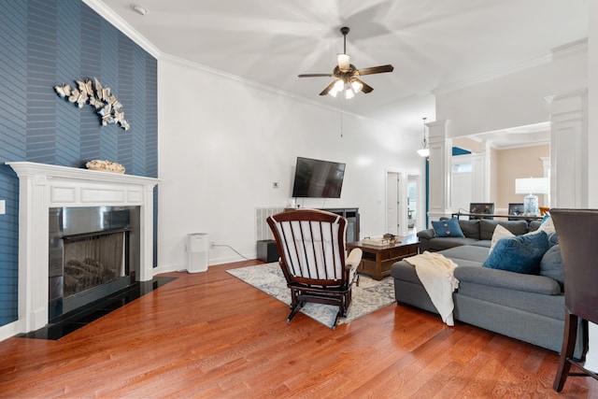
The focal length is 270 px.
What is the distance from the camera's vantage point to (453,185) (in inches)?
332

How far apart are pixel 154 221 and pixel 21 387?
101 inches

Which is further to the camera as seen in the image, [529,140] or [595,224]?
[529,140]

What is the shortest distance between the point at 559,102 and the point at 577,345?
11.9 feet

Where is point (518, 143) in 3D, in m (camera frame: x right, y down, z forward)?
(6.07, -1.55, 7.56)

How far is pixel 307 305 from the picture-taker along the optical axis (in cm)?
290

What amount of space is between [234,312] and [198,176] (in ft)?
8.47

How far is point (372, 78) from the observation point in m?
4.99

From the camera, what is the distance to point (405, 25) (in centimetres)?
345

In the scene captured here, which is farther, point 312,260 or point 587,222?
point 312,260

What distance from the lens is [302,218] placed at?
2.33 m

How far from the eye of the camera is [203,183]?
181 inches

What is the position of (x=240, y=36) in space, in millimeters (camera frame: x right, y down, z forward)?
(-795, -2215, 3719)

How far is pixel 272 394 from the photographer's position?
5.19 ft

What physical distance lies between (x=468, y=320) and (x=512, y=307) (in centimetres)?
38

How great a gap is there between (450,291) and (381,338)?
0.78 metres

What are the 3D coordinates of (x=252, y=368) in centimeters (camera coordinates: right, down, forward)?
(-31, 113, 183)

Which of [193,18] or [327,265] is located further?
[193,18]

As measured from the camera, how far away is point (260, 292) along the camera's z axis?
334cm

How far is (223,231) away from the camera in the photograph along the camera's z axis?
4.83 meters

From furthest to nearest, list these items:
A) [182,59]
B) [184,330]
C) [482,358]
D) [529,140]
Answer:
[529,140]
[182,59]
[184,330]
[482,358]

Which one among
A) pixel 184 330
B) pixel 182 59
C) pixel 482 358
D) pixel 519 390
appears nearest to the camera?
pixel 519 390

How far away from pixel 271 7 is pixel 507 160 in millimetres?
8091
